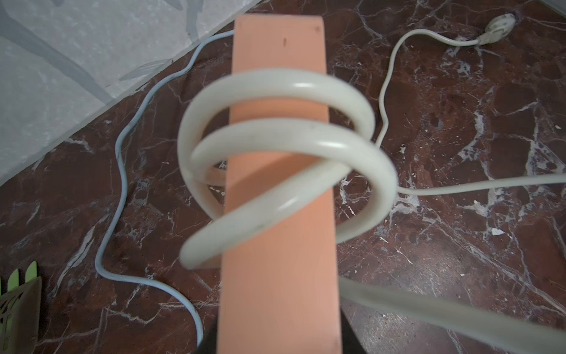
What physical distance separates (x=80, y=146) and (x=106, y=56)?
0.154 m

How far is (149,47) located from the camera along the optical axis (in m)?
0.378

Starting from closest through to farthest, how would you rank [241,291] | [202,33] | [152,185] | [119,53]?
[241,291]
[152,185]
[119,53]
[202,33]

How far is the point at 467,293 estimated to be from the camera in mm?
268

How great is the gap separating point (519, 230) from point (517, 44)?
1.041 feet

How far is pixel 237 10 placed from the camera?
1.417 feet

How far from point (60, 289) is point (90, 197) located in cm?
12.8

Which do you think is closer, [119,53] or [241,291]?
[241,291]

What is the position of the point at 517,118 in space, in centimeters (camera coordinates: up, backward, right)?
(8.9, -32.7, 37.9)

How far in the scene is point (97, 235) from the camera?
310 millimetres

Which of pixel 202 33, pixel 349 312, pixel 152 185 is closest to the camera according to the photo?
pixel 349 312

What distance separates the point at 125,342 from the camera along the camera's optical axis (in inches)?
10.66

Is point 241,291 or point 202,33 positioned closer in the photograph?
point 241,291

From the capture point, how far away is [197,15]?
15.53 inches

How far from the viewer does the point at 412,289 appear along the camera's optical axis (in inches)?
10.71

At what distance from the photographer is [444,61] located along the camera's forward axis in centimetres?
36.2

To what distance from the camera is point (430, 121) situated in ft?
1.092

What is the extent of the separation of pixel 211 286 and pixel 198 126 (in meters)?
0.283

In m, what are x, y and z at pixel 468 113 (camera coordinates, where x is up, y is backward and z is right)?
(0.099, -0.334, 0.306)

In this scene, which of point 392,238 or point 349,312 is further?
point 392,238

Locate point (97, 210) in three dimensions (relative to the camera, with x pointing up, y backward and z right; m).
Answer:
(-0.050, -0.320, -0.297)

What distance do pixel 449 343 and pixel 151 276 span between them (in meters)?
0.407

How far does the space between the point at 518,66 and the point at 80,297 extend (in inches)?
30.85
